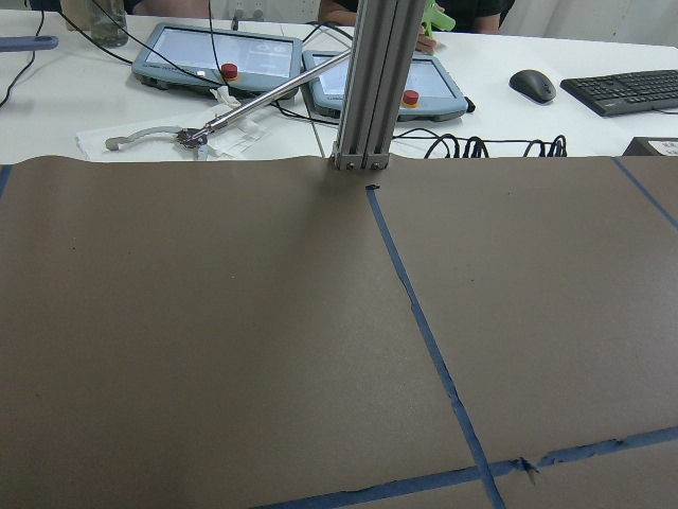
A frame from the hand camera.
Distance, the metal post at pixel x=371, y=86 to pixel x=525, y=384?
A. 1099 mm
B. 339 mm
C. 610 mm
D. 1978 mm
B
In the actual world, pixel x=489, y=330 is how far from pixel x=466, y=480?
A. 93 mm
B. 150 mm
B
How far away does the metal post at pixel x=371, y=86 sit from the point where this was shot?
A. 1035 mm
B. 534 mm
B
